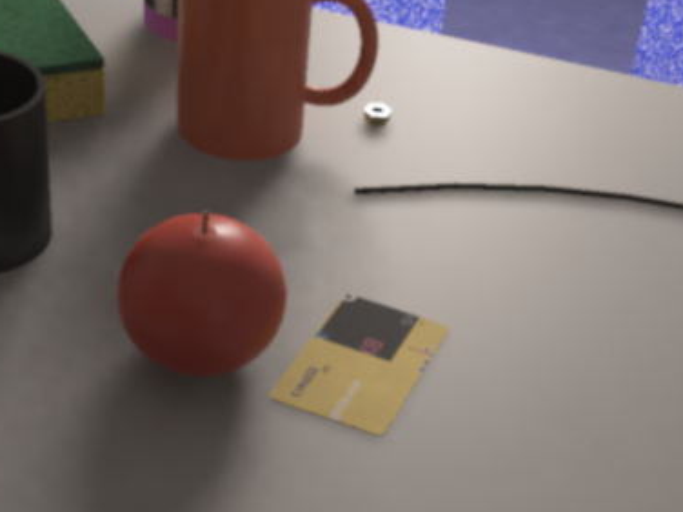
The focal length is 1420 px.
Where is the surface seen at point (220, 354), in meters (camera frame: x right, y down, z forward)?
(-0.050, 0.041, 0.599)

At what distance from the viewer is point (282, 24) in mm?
736

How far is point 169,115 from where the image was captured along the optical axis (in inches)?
31.81

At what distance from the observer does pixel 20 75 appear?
2.234ft

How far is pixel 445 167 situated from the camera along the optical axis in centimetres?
79.0

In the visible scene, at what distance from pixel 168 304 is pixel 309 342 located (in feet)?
0.286

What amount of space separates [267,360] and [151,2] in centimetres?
31.4

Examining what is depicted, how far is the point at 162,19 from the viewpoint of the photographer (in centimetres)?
87.4

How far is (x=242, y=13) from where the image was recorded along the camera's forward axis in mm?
726

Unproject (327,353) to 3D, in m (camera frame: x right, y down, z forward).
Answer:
(-0.006, 0.044, 0.649)

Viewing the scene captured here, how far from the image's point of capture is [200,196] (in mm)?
745

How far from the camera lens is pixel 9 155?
0.647m

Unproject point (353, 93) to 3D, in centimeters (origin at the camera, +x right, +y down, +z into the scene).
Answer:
(0.7, -8.8, 78.4)

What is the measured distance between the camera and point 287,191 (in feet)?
2.482
